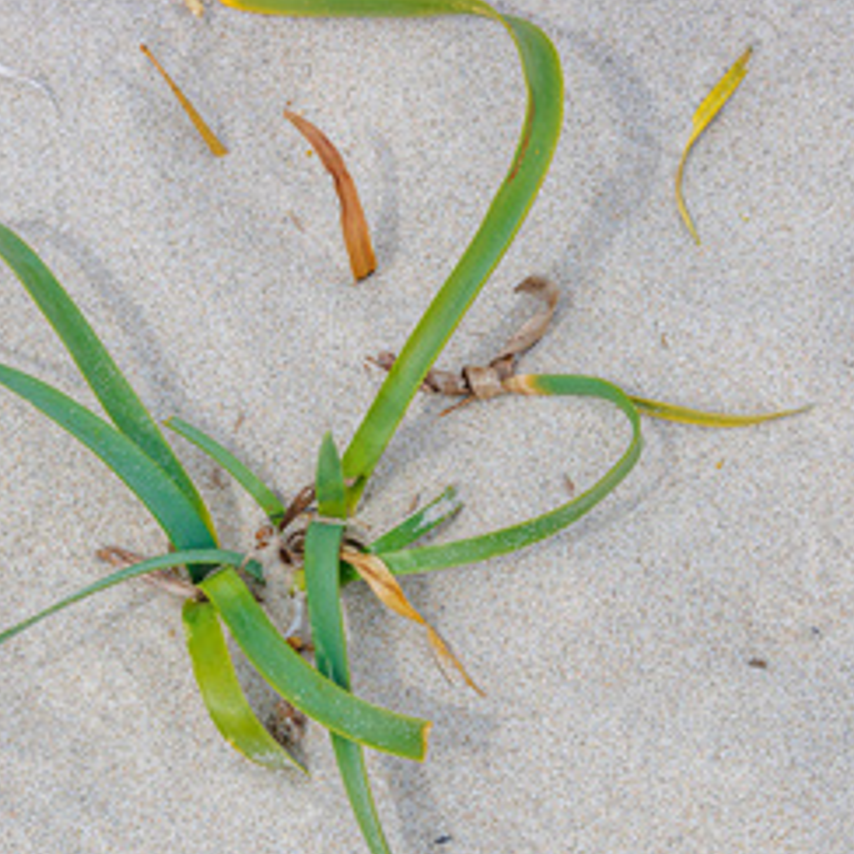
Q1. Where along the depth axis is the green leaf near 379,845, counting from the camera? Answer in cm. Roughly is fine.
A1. 49 cm

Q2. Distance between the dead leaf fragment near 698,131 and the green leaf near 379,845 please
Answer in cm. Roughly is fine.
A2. 34 cm

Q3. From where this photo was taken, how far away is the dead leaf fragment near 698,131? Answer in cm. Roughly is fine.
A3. 58 cm

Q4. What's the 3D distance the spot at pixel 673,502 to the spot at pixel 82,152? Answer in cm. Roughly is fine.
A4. 30 cm

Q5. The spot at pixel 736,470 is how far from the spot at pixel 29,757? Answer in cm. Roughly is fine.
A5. 32 cm

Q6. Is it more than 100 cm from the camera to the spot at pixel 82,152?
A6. No

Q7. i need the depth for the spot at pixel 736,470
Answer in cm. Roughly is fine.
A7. 57 cm

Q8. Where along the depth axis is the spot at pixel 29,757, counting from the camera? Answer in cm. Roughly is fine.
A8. 55 cm

